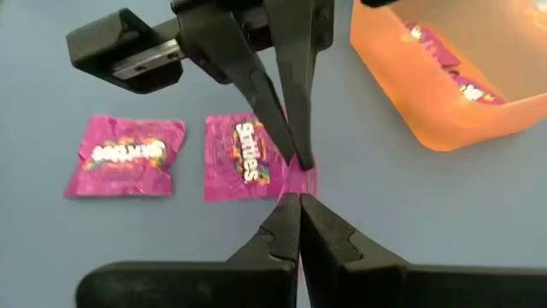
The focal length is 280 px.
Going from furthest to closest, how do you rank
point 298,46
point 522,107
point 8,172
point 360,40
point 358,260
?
point 360,40, point 8,172, point 522,107, point 298,46, point 358,260

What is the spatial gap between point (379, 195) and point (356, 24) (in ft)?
0.578

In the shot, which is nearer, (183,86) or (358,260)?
(358,260)

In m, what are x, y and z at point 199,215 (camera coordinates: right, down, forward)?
(-0.056, 0.044, 0.203)

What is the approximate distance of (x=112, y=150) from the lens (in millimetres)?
220

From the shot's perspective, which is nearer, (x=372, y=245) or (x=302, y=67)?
(x=372, y=245)

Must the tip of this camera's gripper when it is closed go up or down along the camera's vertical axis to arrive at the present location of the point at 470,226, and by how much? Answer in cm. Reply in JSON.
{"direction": "down", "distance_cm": 3.4}

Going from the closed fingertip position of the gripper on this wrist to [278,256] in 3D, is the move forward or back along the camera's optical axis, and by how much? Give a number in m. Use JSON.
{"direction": "back", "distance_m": 0.049}

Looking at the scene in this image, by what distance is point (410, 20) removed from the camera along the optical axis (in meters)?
0.316

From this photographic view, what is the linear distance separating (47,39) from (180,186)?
0.798 ft

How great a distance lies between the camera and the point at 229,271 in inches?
1.38

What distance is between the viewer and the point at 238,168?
0.724ft

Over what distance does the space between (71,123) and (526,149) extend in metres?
0.397

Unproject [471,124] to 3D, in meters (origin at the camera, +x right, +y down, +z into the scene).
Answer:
(0.136, -0.021, 0.192)

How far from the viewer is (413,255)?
0.629ft

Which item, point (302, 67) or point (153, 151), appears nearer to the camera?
point (302, 67)

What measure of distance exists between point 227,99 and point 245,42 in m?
0.137

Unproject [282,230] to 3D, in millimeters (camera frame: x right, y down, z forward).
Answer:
(2, 20, 73)

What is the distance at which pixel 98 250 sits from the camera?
7.40 inches

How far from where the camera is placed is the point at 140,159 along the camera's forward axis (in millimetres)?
215

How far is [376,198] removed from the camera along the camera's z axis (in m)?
0.213

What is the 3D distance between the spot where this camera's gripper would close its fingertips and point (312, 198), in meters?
0.009

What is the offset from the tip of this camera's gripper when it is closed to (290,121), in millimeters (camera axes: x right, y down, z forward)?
(-3, -34, 21)

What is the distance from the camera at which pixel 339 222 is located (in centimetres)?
8.0

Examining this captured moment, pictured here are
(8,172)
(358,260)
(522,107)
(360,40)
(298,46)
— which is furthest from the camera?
(360,40)

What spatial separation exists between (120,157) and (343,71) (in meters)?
0.220

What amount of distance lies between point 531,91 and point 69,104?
1.368ft
